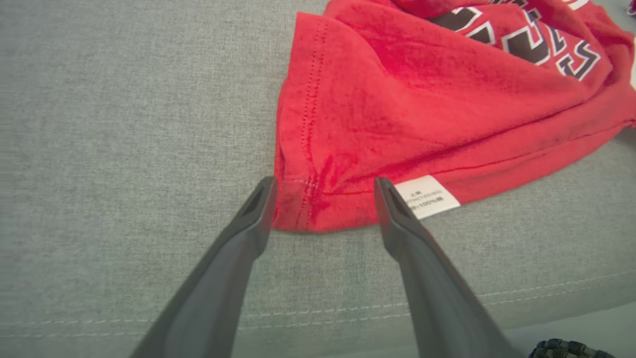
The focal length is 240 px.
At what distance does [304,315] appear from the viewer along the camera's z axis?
0.119 m

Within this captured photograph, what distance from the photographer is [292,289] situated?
0.120 m

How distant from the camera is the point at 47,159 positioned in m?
0.114

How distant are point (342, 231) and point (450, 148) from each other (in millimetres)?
77

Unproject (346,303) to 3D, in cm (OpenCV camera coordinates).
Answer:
(1.5, 6.4, 12.3)

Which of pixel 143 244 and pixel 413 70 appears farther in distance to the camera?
pixel 413 70

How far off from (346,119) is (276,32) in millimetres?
86

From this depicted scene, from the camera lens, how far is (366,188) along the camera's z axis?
130mm

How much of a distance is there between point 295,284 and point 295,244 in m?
0.019

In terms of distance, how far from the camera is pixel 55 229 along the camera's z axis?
0.351 ft

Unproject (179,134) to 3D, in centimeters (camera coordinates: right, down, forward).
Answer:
(-7.3, -2.1, 12.8)

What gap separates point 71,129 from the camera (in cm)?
12.0

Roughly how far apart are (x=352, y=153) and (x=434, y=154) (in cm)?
4.8

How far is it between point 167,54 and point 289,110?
0.086 m

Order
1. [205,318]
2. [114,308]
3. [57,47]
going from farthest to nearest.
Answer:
[57,47] → [114,308] → [205,318]

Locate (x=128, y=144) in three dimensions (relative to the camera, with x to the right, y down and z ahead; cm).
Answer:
(-9.6, -1.6, 12.3)

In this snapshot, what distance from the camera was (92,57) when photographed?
135 mm

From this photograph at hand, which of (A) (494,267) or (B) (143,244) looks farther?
(A) (494,267)

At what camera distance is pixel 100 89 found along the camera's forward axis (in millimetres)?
129

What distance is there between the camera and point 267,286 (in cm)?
11.9

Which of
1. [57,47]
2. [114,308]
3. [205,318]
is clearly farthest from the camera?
[57,47]

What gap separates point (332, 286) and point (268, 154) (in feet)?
0.247

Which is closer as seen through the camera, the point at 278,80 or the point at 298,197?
the point at 298,197
